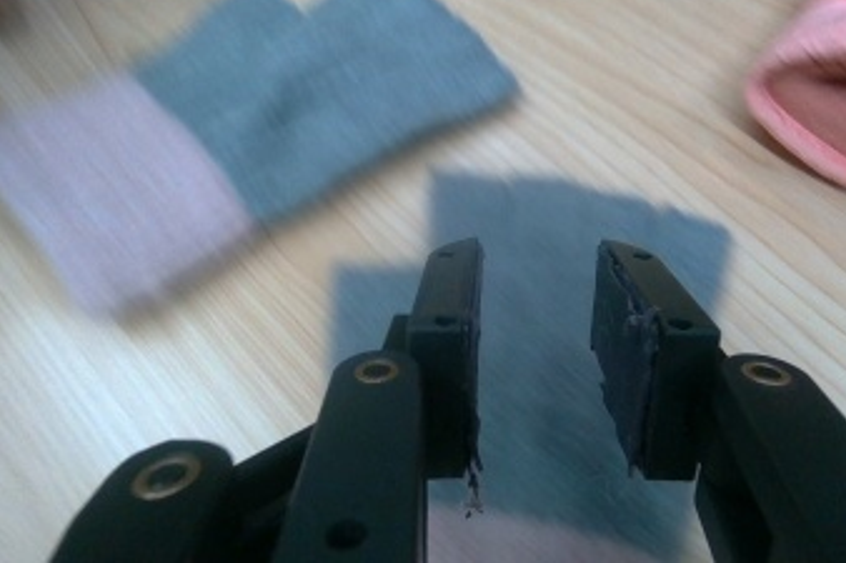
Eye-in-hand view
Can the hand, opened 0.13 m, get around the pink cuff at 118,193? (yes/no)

Yes.

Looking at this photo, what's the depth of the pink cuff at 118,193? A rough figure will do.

0.16 m.

